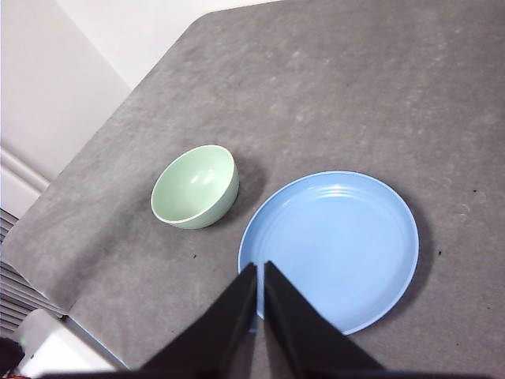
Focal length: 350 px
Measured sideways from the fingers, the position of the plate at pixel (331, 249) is 0.082 m to the right.
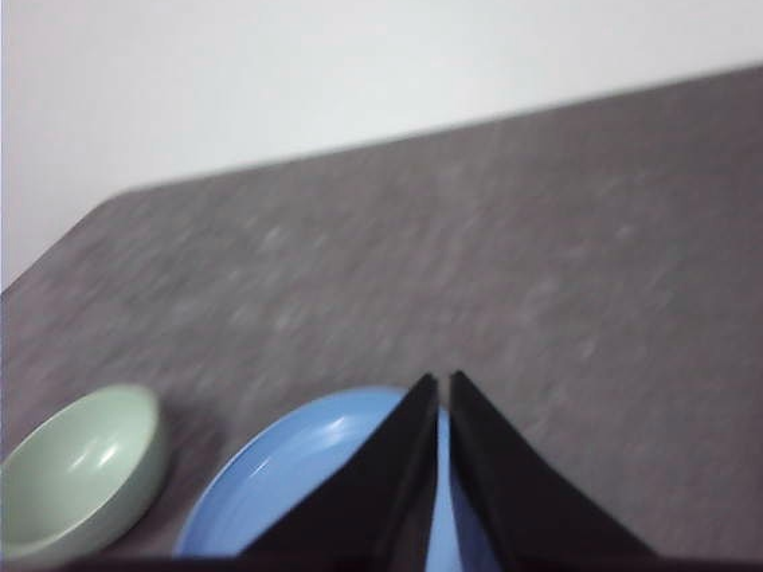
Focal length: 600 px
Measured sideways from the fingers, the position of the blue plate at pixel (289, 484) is 0.103 m to the left.
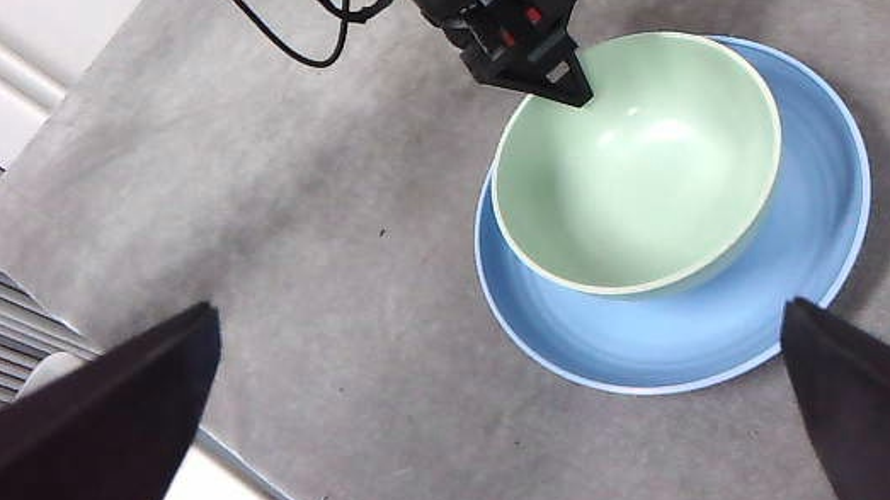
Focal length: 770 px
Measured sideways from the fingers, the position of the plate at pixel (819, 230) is 0.147 m to the right.
